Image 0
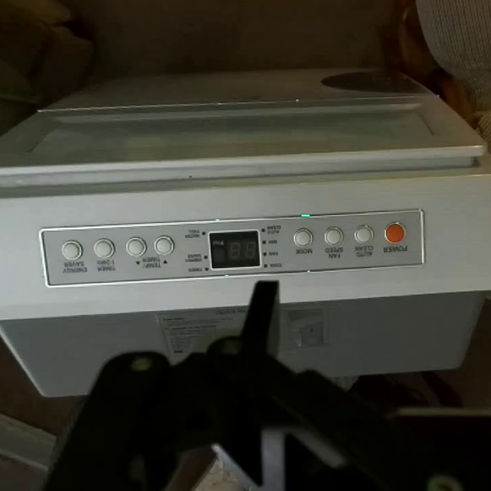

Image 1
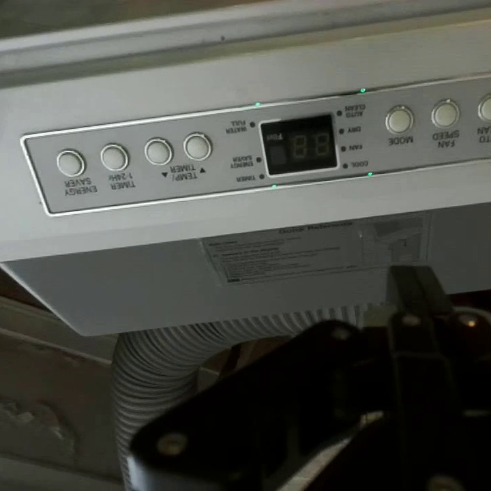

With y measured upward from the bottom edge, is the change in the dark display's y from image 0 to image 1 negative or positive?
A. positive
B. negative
A.
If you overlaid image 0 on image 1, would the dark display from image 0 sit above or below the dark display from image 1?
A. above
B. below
B.
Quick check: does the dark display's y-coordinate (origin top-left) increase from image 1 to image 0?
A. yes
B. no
A.
